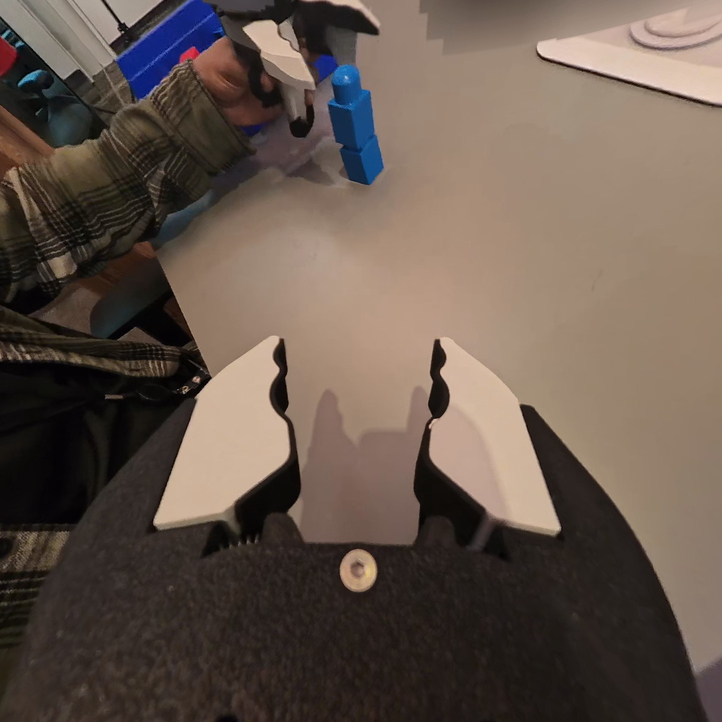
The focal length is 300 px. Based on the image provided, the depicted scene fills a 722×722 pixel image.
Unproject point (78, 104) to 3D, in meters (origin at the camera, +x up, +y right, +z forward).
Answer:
(1.492, -1.643, 1.763)

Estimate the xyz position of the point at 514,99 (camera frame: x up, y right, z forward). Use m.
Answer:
(0.292, 0.172, 0.339)

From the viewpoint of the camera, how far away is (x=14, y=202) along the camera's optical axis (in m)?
0.326

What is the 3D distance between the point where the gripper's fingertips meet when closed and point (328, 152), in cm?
37.0

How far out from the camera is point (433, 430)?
0.081 meters

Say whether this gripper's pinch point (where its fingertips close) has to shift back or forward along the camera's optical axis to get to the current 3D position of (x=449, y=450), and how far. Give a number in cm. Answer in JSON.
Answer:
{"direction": "back", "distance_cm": 6.9}

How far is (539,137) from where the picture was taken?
31.0cm

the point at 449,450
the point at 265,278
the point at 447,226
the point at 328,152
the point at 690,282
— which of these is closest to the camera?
the point at 449,450

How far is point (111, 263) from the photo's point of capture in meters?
0.724

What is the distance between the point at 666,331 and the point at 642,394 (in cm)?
5.2

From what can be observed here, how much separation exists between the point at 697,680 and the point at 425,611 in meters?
0.235

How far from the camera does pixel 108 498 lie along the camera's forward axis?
0.063 metres

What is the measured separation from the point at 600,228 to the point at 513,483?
29.1 cm

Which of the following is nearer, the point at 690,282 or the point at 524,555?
the point at 524,555

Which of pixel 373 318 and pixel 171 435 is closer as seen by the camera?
pixel 171 435

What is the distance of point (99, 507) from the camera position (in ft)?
0.200

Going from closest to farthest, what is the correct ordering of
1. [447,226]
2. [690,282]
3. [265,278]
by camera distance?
[690,282] → [447,226] → [265,278]

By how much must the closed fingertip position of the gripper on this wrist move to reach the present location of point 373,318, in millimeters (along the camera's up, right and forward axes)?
(31, 12, 145)

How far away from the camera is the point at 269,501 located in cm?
6.8

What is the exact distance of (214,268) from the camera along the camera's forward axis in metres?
0.380

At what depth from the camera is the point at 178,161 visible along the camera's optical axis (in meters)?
0.358

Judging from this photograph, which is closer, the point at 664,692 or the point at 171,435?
the point at 664,692

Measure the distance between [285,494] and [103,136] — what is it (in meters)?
0.470

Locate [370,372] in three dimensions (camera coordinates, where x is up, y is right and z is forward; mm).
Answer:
(-11, 9, 270)

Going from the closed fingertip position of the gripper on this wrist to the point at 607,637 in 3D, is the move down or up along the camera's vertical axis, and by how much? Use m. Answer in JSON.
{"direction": "down", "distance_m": 0.051}

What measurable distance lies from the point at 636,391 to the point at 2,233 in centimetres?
59.4

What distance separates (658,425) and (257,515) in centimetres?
25.4
